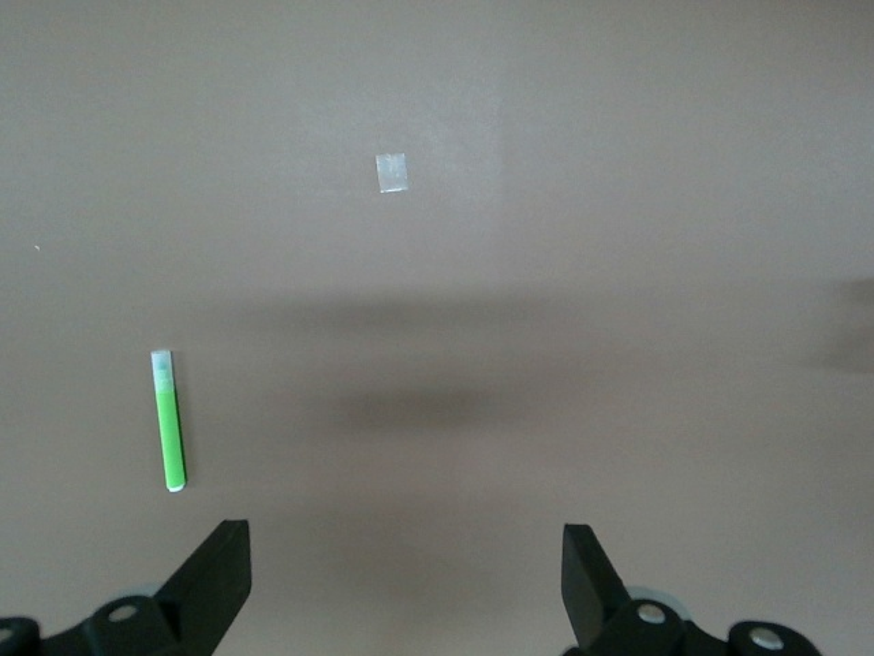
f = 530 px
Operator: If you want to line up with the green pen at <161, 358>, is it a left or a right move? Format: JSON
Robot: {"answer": "left"}
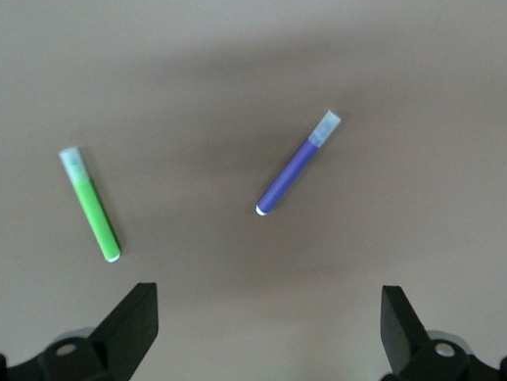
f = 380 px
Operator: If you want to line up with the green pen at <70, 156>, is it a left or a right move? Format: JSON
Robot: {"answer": "left"}
